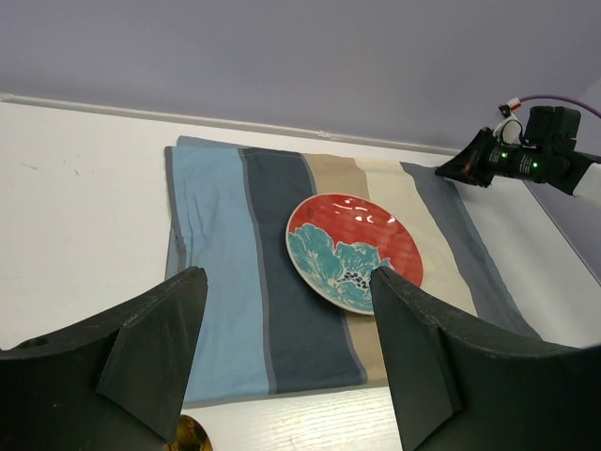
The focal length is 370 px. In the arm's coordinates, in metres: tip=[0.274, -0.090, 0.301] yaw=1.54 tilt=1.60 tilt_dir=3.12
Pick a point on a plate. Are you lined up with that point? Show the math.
Plate: pixel (341, 235)
Spot straight below the gripper: (213, 432)
Gap right in the picture ≈ 0.149 m
Gap up in the picture ≈ 0.282 m
Picture right, in the arm's axes = (cos(yaw), sin(yaw)) = (cos(1.54), sin(1.54)) = (0.031, 1.000)
Picture up, in the arm's axes = (-sin(yaw), cos(yaw)) = (-1.000, 0.031)
Move = gap right × picture right + gap up × picture up = 0.149 × (0.031, 1.000) + 0.282 × (-1.000, 0.031) = (-0.277, 0.158) m
New position = tip + move = (0.274, -0.090) + (-0.277, 0.158) = (-0.003, 0.068) m
Length of the move = √((-0.277)² + 0.158²) = 0.319 m
Lined up (within 0.02 m)? 0.319 ≥ 0.02, so no
